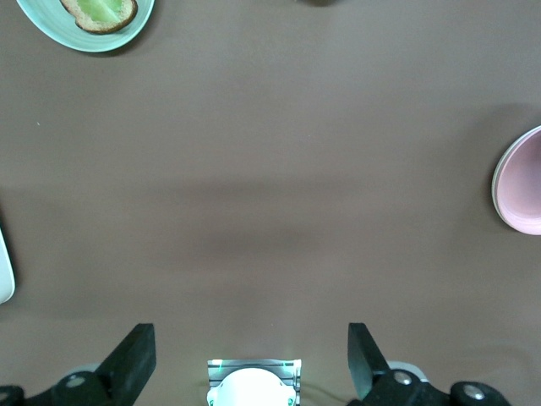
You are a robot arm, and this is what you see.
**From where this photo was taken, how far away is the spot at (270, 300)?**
about 0.63 m

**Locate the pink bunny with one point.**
I can't tell, because I don't see any pink bunny.

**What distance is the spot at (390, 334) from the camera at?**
about 0.66 m

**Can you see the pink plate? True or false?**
true

